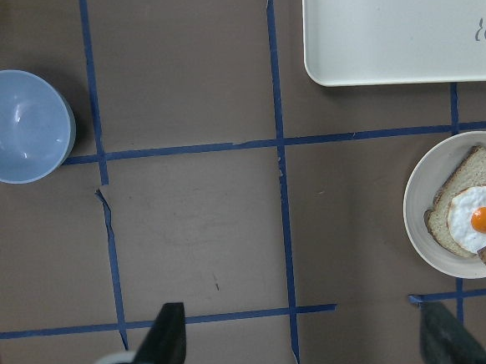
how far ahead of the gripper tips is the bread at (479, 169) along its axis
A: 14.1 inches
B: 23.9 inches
A
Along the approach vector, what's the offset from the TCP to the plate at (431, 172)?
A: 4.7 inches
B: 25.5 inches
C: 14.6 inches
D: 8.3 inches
C
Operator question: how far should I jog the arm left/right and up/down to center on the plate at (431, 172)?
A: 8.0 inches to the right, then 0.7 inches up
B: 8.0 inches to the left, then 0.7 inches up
A
